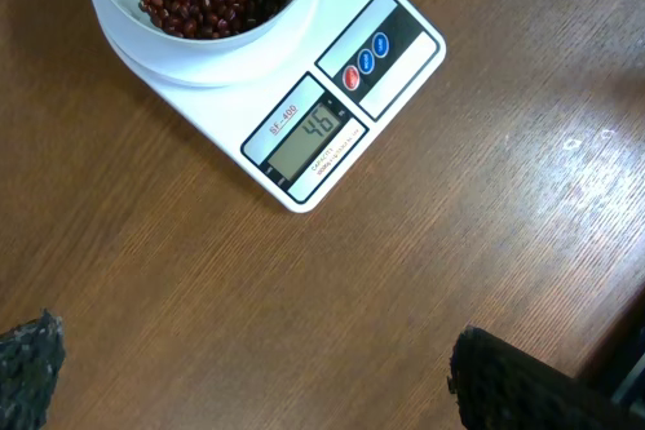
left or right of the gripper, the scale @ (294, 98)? Right.
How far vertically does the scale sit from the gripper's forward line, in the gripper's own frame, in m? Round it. 0.01 m up.
